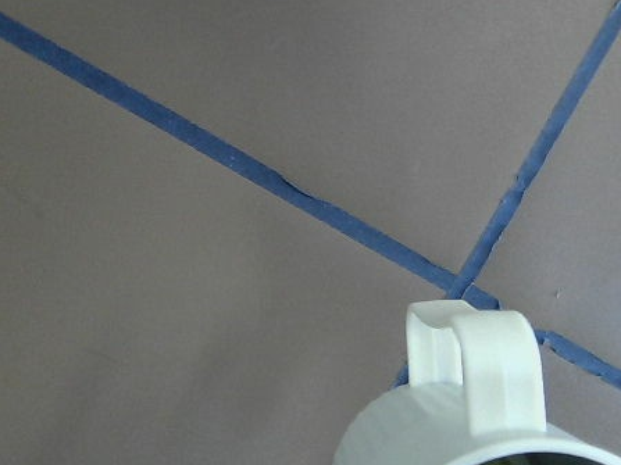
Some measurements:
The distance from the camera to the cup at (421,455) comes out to 14.9cm.
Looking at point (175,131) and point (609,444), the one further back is point (609,444).
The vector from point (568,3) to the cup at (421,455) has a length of 26.2cm.
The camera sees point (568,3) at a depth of 32.5cm.
